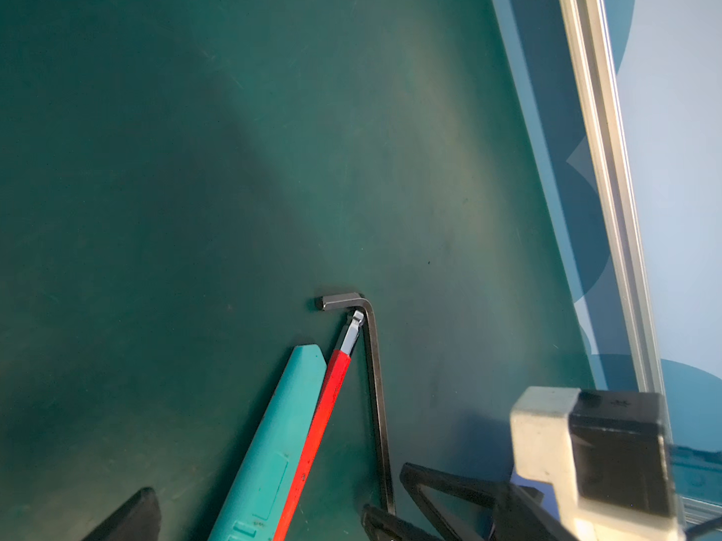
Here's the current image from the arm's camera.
the depth at the spot at pixel column 194, row 111? No need to be exact. It's about 15 cm away.
Identify the one closer to the camera: the spot at pixel column 78, row 303 or the spot at pixel column 621, row 69. The spot at pixel column 78, row 303, it seems.
In this picture, how far from the camera is the spot at pixel column 195, row 208? No need to be exact. Its depth is about 15 cm.
